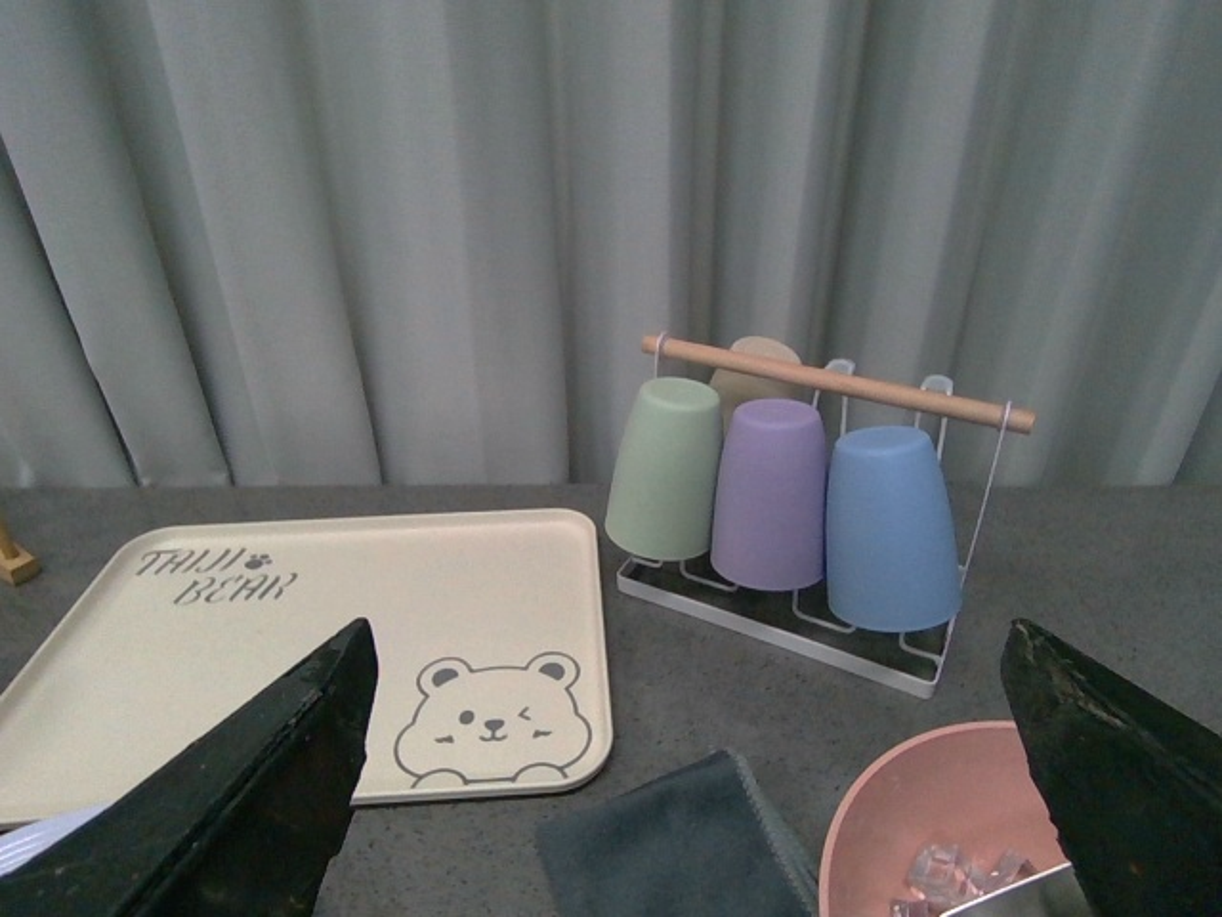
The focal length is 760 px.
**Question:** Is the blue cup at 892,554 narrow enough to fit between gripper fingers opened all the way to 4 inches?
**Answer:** yes

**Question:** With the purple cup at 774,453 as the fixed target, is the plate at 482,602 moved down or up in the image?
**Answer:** up

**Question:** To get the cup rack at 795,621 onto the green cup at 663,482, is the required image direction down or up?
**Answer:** up

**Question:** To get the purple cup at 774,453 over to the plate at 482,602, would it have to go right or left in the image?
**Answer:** left

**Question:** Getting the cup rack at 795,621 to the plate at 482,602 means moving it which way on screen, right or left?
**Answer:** left

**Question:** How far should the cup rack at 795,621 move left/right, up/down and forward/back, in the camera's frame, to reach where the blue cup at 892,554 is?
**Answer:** 1.2 inches to the right / 2.2 inches up / 3.9 inches back

